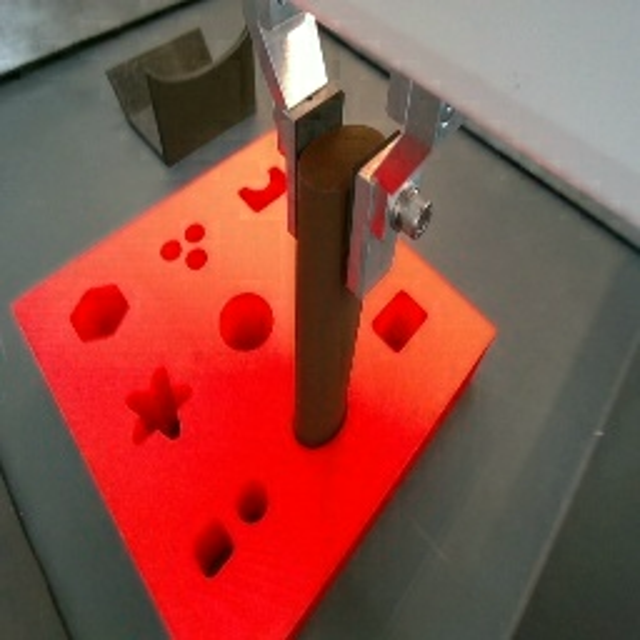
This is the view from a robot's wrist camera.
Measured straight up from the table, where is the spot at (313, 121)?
18.3 centimetres
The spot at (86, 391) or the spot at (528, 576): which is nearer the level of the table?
the spot at (528, 576)
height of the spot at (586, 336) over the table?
0.0 centimetres
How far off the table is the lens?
25.6 centimetres
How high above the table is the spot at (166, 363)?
5.1 centimetres
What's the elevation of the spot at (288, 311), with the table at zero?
5.1 centimetres
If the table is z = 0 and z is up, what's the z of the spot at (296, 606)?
4.8 centimetres
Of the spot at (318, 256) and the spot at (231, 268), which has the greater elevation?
the spot at (318, 256)
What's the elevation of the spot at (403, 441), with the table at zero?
4.9 centimetres
